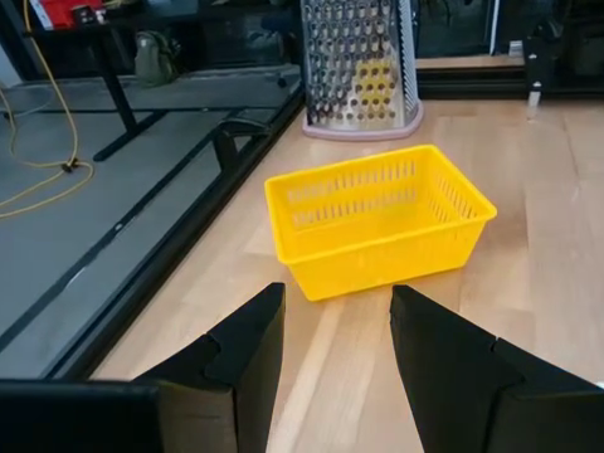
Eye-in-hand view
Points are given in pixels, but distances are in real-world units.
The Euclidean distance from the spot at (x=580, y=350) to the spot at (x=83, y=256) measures 189.5 cm.
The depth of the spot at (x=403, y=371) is 9.4 cm.
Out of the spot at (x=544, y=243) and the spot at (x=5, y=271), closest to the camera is the spot at (x=544, y=243).
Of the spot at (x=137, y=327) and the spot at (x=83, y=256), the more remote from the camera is the spot at (x=83, y=256).
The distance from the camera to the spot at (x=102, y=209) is 205.7 cm.
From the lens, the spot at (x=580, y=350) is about 25.1 cm away.
